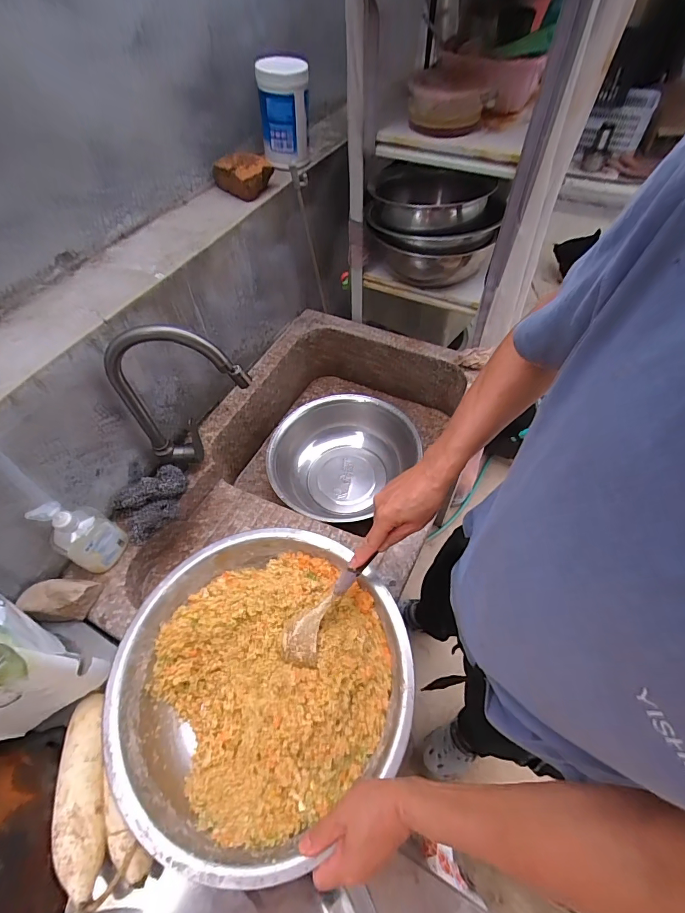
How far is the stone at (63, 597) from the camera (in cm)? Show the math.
Endpoints: (15, 601), (96, 601)
Physical size ≈ 13.2 cm
Size in pixels = 96 - 15 = 81 px
Focal length ≈ 400 px
Depth = focal length × physical size / size in pixels = 400 × 13.2 / 81 = 65.2 cm
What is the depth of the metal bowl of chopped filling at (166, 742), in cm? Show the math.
Endpoints: (259, 528), (259, 890)
Physical size ≈ 49.2 cm
Size in pixels = 890 - 528 = 362 px
Depth = focal length × physical size / size in pixels = 400 × 49.2 / 362 = 54.4 cm
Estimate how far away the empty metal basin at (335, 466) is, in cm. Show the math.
Endpoints: (265, 456), (422, 456)
Physical size ≈ 37.9 cm
Size in pixels = 422 - 265 = 157 px
Depth = focal length × physical size / size in pixels = 400 × 37.9 / 157 = 96.6 cm
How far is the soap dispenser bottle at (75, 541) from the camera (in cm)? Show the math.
Endpoints: (41, 505), (117, 562)
Physical size ≈ 15.8 cm
Size in pixels = √((117 - 41)² + (562 - 505)²) = 95 px
Depth = focal length × physical size / size in pixels = 400 × 15.8 / 95 = 66.5 cm
